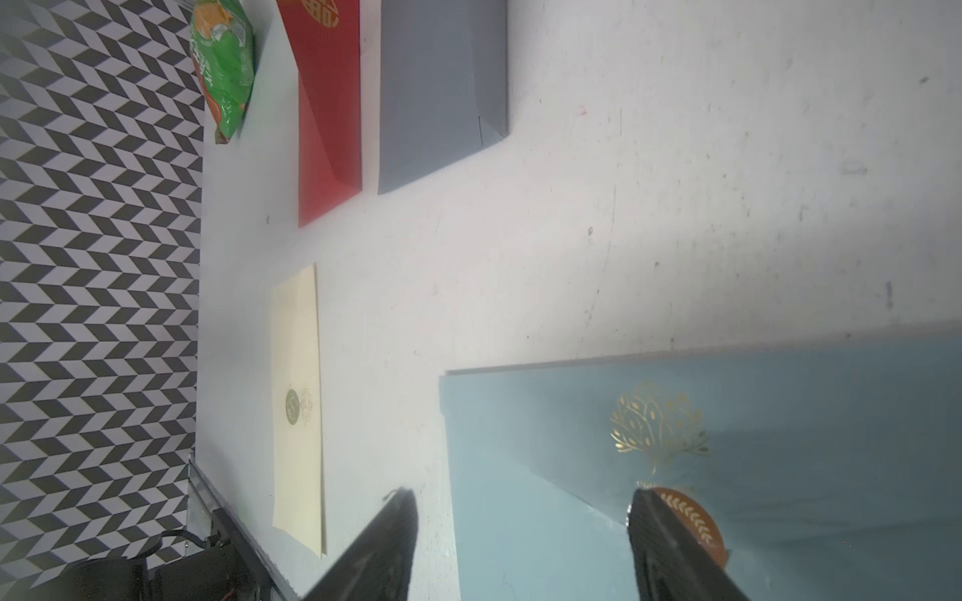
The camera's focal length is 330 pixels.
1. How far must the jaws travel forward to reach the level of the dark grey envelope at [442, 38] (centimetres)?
16.7 centimetres
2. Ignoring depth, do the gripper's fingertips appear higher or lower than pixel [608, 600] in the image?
Higher
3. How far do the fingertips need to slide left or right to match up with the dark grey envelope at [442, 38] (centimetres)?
3.6 centimetres left
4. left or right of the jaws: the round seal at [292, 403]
Left
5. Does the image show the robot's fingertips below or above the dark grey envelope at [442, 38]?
Below
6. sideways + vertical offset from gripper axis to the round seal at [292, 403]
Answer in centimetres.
19.3 centimetres left; 11.5 centimetres down
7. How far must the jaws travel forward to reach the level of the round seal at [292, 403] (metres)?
0.172 metres
